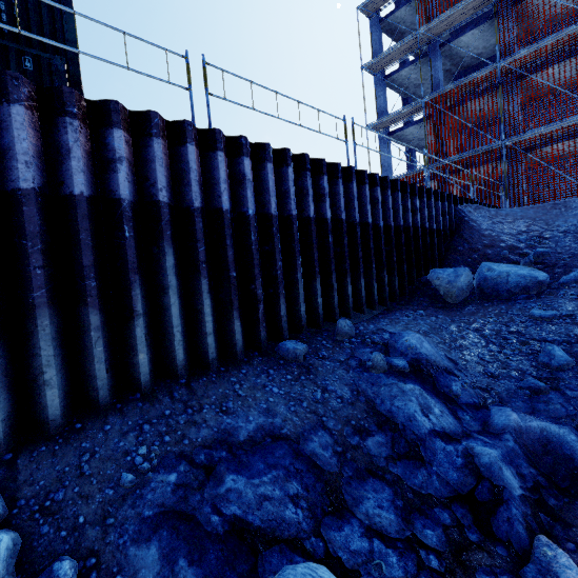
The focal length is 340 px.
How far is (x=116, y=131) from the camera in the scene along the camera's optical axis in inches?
168

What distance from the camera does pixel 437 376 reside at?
17.5 feet

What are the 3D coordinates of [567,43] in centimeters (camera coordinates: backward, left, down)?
(-1692, -1354, -1189)

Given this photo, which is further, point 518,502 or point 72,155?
point 72,155

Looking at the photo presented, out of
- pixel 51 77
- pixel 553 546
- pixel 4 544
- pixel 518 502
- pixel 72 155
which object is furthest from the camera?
pixel 51 77

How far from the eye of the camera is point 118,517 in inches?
117

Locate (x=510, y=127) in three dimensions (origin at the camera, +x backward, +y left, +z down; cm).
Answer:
(-1774, -1135, -826)

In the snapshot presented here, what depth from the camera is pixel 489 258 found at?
33.4ft

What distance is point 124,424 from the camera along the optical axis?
3.82 m

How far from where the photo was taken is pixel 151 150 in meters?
4.57

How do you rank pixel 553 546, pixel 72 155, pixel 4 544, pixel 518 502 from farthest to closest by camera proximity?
pixel 72 155, pixel 518 502, pixel 553 546, pixel 4 544

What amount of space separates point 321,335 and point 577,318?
4832mm

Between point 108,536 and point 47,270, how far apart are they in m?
2.75

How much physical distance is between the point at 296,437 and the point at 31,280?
3470mm

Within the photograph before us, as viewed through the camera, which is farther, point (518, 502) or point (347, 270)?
point (347, 270)

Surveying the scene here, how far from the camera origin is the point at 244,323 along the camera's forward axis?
5604mm

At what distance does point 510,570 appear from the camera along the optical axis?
300 centimetres

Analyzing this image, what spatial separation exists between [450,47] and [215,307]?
25.7 m

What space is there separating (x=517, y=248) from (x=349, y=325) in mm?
7303

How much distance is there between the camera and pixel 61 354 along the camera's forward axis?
378 centimetres

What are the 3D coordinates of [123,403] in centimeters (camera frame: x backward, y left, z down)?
(-409, 204, 142)

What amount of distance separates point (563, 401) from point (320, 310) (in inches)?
156
